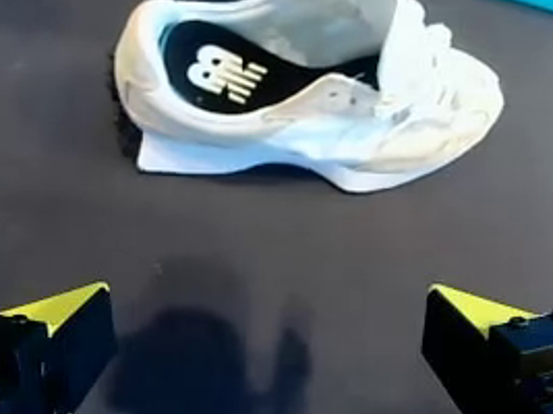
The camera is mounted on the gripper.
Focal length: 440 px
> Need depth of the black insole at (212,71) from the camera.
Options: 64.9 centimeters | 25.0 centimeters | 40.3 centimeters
25.0 centimeters
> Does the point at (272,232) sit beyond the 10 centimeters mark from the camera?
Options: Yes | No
Yes
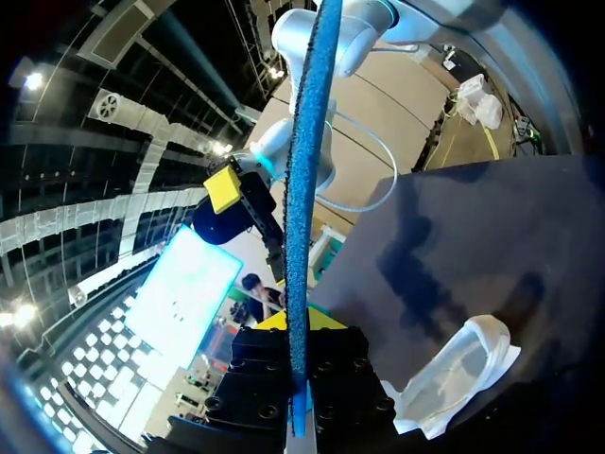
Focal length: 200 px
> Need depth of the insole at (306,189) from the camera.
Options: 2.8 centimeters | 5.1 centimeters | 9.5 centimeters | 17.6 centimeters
5.1 centimeters
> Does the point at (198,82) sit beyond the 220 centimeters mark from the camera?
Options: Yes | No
Yes
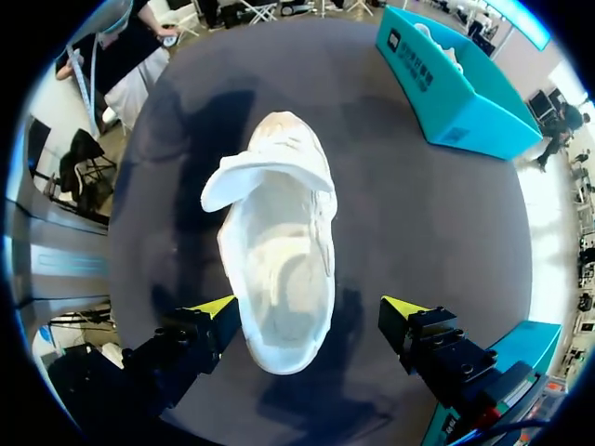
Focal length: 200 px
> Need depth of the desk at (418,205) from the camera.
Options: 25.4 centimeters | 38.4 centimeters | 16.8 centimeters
25.4 centimeters
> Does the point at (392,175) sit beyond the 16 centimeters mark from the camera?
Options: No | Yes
Yes
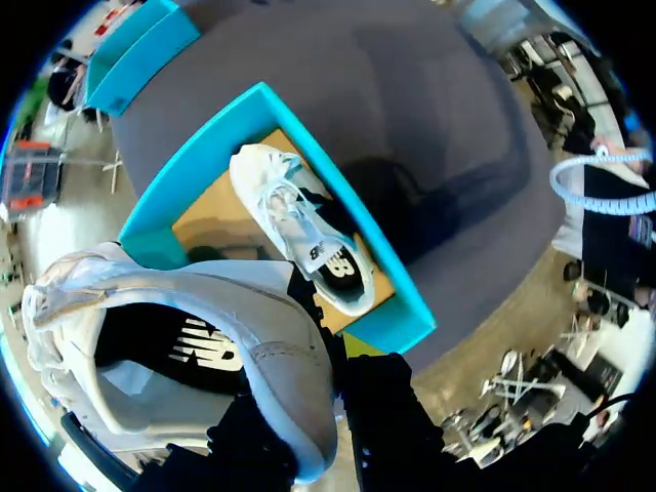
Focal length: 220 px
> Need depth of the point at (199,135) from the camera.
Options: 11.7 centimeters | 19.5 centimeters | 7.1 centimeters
19.5 centimeters
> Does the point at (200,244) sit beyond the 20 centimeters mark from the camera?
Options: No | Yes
Yes
